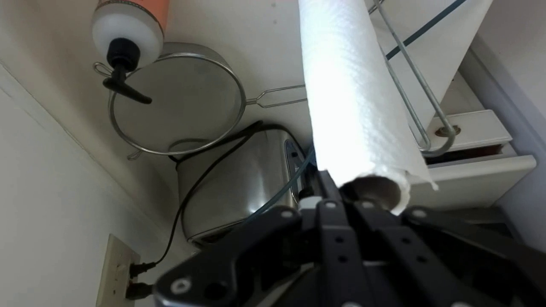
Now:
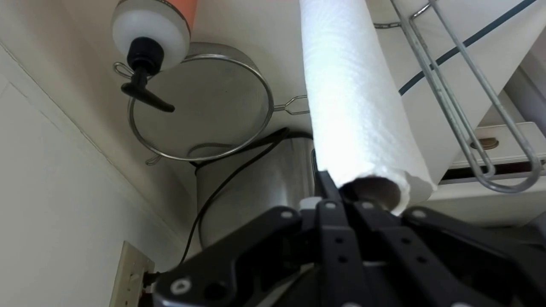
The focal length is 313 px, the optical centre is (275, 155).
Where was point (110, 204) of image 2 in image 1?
[94, 199]
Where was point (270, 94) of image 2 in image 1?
[241, 89]
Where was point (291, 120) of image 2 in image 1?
[263, 113]
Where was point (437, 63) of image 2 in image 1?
[387, 58]
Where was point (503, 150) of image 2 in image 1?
[465, 136]
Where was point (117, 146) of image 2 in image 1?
[98, 143]
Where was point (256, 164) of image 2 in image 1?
[233, 156]
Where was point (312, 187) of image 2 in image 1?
[286, 174]
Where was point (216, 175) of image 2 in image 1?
[196, 168]
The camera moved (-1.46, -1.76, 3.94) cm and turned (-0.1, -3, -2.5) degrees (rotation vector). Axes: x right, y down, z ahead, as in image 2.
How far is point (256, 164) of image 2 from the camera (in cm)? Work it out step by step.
Match in image 1: (233, 156)
Lens distortion: small
Without the rotation = (233, 156) rotated by (0.1, 3, 2.5) degrees = (250, 154)
Shift in y = 154 - 164 = -10 px
Pixels from centre = 154 - 155 = -1 px
Depth = (focal length × move down - pixels from centre × move ahead) / shift = (313 × (-1.76) - (-1) × 3.94) / (-10) = (-550.88 - (-3.94)) / (-10) = -546.94 / (-10) = 54.7 cm
